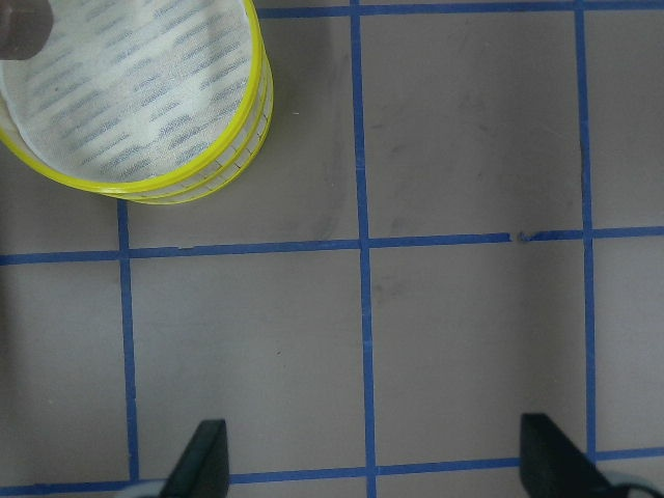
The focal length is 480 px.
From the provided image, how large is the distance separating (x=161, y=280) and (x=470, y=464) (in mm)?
375

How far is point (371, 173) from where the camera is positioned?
0.49m

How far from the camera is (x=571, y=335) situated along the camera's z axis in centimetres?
50.8

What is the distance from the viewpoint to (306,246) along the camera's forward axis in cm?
49.3

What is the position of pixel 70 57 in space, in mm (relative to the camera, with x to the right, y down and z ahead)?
(-222, -156, 395)

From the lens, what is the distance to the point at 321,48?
48.8 cm

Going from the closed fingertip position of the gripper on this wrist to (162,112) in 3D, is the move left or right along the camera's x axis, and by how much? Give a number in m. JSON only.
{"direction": "left", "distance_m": 0.159}

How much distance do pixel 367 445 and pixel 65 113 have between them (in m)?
0.42

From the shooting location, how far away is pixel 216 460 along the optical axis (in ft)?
0.43

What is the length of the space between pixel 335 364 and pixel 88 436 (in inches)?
10.31

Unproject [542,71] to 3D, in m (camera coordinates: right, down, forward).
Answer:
(0.212, -0.182, 0.498)

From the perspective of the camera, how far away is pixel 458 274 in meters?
0.50

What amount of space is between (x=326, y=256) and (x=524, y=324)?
8.69 inches

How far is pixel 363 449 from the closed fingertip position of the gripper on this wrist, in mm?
374

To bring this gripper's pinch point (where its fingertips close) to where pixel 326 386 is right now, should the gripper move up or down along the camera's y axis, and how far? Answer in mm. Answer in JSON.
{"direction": "down", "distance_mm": 86}

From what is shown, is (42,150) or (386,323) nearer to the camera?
(42,150)

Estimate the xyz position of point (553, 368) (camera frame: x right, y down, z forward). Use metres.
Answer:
(0.228, 0.131, 0.508)

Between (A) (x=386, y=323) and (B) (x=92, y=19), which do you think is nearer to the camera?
(B) (x=92, y=19)

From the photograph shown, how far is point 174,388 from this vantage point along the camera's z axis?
0.49 m

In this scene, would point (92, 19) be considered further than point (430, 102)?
No

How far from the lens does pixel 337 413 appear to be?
0.50 metres

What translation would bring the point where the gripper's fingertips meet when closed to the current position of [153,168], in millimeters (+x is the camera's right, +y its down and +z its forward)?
(-166, -125, 242)

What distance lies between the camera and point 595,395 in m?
0.51

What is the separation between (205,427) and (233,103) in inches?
12.57

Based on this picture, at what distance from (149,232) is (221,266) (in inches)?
3.11
